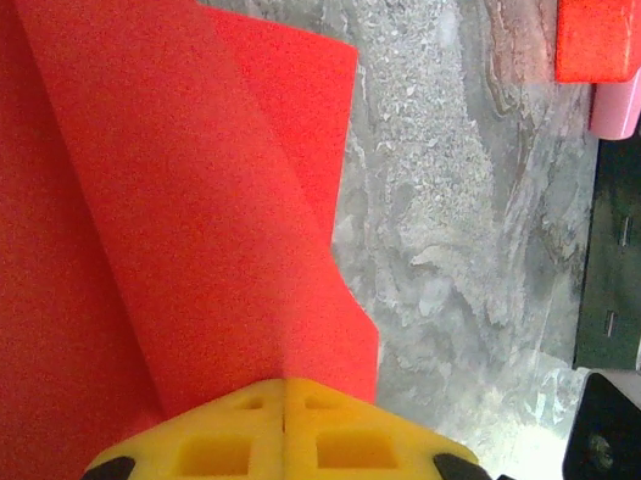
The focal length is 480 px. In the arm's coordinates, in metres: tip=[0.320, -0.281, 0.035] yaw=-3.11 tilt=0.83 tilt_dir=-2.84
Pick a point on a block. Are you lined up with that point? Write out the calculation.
Block: pixel (606, 6)
Going straight down, the gripper lands at: (234, 379)
Gap right in the picture ~ 0.191 m
Gap up in the picture ~ 0.097 m
Picture right, in the arm's axes = (cos(yaw), sin(yaw)) = (cos(-3.11), sin(-3.11)) = (-1.000, -0.032)
Picture up, in the arm's axes = (-sin(yaw), cos(yaw)) = (0.032, -1.000)
Move = gap right * picture right + gap up * picture up = 0.191 * (-1.000, -0.032) + 0.097 * (0.032, -1.000) = (-0.188, -0.103) m
Target = tip + move = (0.320, -0.281) + (-0.188, -0.103) = (0.132, -0.384) m
Distance to move = sqrt((-0.188)**2 + (-0.103)**2) = 0.214 m
Lined up (within 0.02 m)? 0.214 >= 0.02, so no
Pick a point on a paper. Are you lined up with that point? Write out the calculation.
Paper: pixel (121, 177)
Going straight down, the gripper lands at: (234, 379)
Gap right in the picture ~ -0.028 m
Gap up in the picture ~ 0.047 m
Picture right, in the arm's axes = (cos(yaw), sin(yaw)) = (cos(-3.11), sin(-3.11)) = (-1.000, -0.032)
Picture up, in the arm's axes = (-sin(yaw), cos(yaw)) = (0.032, -1.000)
Move = gap right * picture right + gap up * picture up = -0.028 * (-1.000, -0.032) + 0.047 * (0.032, -1.000) = (0.030, -0.046) m
Target = tip + move = (0.320, -0.281) + (0.030, -0.046) = (0.350, -0.327) m
Distance to move = sqrt(0.030**2 + (-0.046)**2) = 0.055 m
Lined up (within 0.02 m)? 0.055 >= 0.02, so no
